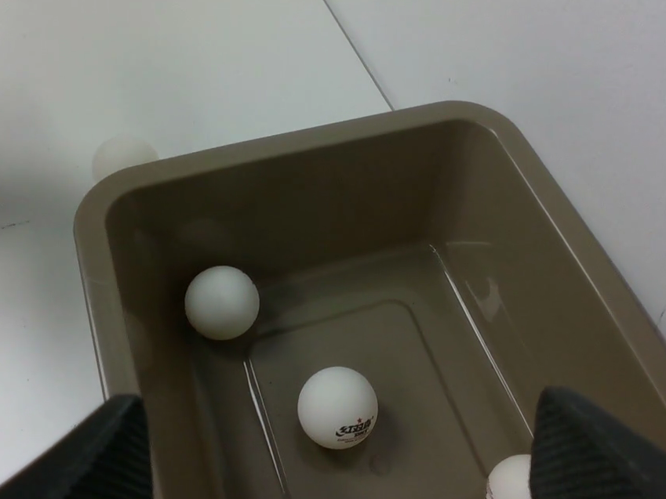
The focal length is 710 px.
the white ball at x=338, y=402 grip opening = 3.8 cm
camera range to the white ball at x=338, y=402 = 33.1 cm
